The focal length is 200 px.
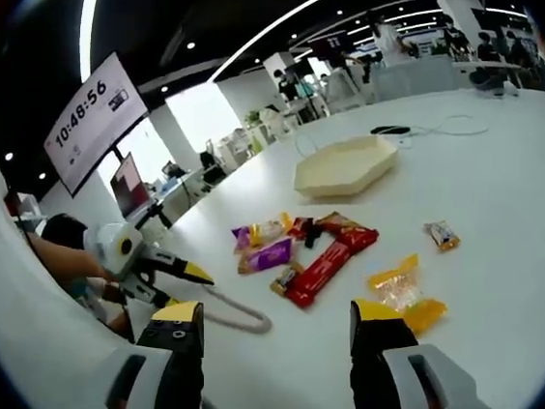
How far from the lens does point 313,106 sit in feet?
12.201

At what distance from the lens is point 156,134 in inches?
156.86

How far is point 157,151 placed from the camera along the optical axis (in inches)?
158.51

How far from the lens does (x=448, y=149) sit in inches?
10.19

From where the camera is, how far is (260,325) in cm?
19.1

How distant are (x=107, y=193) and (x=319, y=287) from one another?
4.405 meters

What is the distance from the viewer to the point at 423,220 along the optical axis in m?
0.189

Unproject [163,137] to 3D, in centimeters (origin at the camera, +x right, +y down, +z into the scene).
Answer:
(-254.0, -156.0, 410.5)

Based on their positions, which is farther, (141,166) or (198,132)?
(198,132)

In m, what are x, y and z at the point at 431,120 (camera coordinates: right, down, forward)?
(0.423, -0.228, 0.389)

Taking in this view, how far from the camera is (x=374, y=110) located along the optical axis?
2.342 ft

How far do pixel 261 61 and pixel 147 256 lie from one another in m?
6.639

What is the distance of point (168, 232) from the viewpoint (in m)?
0.655

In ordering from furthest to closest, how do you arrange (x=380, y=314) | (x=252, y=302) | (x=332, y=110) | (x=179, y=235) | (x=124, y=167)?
(x=332, y=110), (x=124, y=167), (x=179, y=235), (x=252, y=302), (x=380, y=314)

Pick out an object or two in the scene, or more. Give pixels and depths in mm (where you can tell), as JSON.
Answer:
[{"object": "small packet", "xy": [440, 236], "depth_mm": 152}, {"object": "cable", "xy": [418, 128]}, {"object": "yellow bag", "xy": [399, 287], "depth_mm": 129}, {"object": "cream hexagonal container", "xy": [346, 165], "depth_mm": 394}]

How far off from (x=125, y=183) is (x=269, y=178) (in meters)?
0.697

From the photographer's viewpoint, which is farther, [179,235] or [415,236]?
[179,235]

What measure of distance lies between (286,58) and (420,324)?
6.626 m
